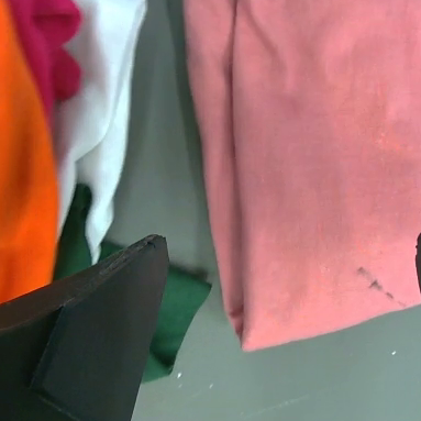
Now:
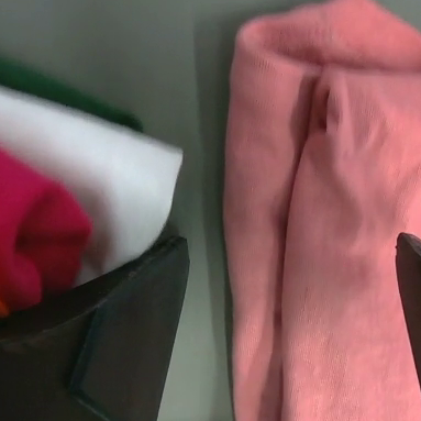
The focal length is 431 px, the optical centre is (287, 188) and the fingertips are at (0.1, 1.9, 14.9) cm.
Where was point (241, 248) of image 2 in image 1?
[200, 87]
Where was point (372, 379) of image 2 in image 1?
[308, 190]
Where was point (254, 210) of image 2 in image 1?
[206, 54]
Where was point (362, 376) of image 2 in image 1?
[299, 187]
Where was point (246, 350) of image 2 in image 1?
[213, 178]
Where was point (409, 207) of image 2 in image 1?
[323, 53]
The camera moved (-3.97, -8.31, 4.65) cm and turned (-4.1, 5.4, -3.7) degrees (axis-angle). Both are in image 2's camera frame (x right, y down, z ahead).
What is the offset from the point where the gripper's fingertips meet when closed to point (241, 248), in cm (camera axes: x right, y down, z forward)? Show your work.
Match in image 1: (200, 87)
Lens distortion: small
With the camera's turn undone = (200, 87) rotated by (4.1, -5.4, 3.7) degrees = (163, 44)
Parallax in y = 44 − 248 = -204 px
Pixels from centre = 44 − 188 = -144 px
Depth = (focal length × move down − pixels from centre × move ahead) ÷ parallax = (431 × (-8.31) − (-144) × 4.65) ÷ (-204) = (-3581.61 − (-669.6)) ÷ (-204) = -2912.01 ÷ (-204) = 14.3 cm
Right of the camera = (x − centre x) × depth ÷ focal length = (241 − 287) × 14.3 ÷ 431 = -1.5 cm
Down from the camera = (y − centre y) × depth ÷ focal length = (248 − 188) × 14.3 ÷ 431 = 2.0 cm
From the fingertips = (right, down, depth) − fingertips = (-1.5, 2.0, 14.3) − (0.1, 1.9, 14.9) = (-1.6, 0.1, -0.6) cm
Between the fingers? yes
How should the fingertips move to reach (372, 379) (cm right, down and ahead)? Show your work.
Match in image 1: (308, 190)
Lens distortion: small
With the camera's turn undone = (308, 190) rotated by (4.1, -5.4, 3.7) degrees = (268, 159)
Parallax in y = 159 − 379 = -220 px
Pixels from centre = 159 − 188 = -29 px
Depth = (focal length × move down − pixels from centre × move ahead) ÷ parallax = (431 × (-8.31) − (-29) × 4.65) ÷ (-220) = (-3581.61 − (-134.85)) ÷ (-220) = -3446.76 ÷ (-220) = 15.7 cm
Right of the camera = (x − centre x) × depth ÷ focal length = (372 − 287) × 15.7 ÷ 431 = 3.1 cm
Down from the camera = (y − centre y) × depth ÷ focal length = (379 − 188) × 15.7 ÷ 431 = 7.0 cm
From the fingertips = (right, down, depth) − fingertips = (3.1, 7.0, 15.7) − (0.1, 1.9, 14.9) = (3.0, 5.1, 0.8) cm
Between the fingers? no
